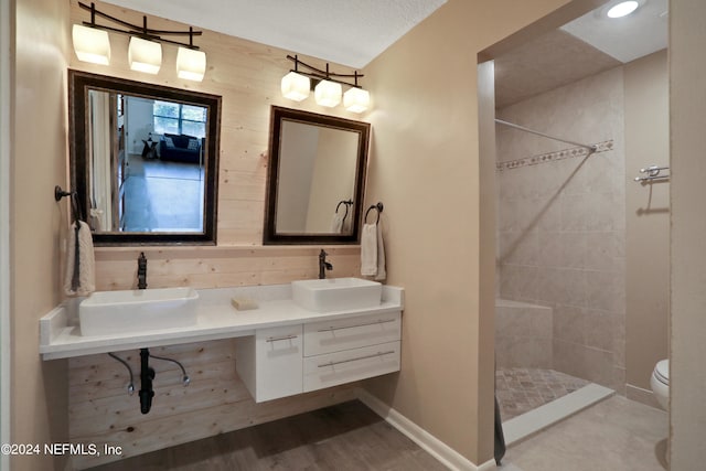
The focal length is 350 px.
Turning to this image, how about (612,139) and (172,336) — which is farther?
(612,139)

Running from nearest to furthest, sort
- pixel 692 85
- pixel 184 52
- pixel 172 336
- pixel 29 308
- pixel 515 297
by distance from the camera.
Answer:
pixel 692 85, pixel 29 308, pixel 172 336, pixel 184 52, pixel 515 297

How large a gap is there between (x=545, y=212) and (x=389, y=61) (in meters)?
1.95

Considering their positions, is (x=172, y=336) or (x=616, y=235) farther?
(x=616, y=235)

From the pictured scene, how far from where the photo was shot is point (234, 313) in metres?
1.97

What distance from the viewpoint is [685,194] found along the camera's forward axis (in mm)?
887

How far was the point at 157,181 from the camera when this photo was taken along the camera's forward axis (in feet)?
6.49

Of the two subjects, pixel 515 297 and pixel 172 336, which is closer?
pixel 172 336

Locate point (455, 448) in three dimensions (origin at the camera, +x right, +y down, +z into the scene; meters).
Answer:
(0.54, 1.12, 1.85)

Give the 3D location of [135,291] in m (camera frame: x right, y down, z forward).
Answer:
(-1.16, 0.30, 1.88)

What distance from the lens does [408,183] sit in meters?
2.22

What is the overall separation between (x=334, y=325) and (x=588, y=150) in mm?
2507

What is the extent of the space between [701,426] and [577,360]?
2398mm

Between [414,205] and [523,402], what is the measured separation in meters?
1.69

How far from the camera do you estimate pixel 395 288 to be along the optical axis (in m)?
2.32

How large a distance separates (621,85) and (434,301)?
7.42 ft

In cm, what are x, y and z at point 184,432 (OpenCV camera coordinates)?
(-99, 116, 207)

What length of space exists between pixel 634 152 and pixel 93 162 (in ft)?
11.5

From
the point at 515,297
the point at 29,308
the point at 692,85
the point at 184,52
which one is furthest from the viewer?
the point at 515,297

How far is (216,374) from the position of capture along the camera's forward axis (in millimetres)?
2152

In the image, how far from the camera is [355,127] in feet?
8.30

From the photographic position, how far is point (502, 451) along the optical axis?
1.86 meters

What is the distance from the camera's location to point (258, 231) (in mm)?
2307
